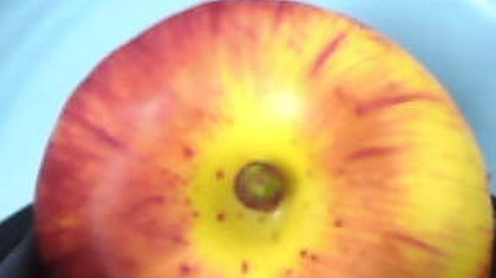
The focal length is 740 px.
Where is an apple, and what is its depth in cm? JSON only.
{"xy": [266, 210], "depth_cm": 9.9}
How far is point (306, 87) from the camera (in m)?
0.103
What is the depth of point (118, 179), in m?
0.101
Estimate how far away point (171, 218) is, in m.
0.099
